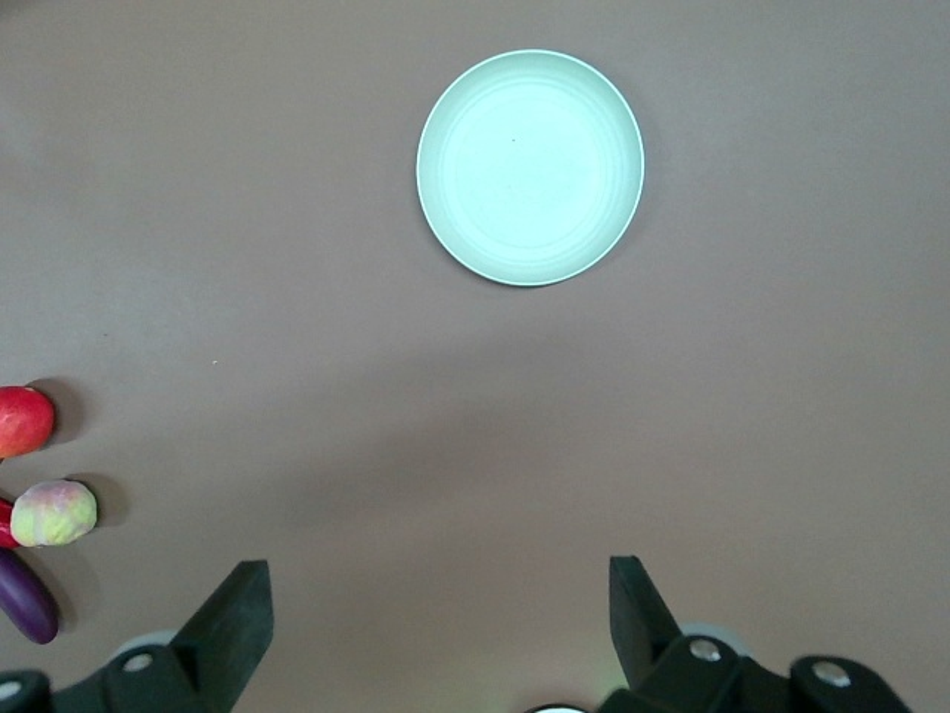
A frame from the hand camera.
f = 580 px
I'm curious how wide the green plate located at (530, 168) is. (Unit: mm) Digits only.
227

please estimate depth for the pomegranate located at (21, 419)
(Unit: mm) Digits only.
604

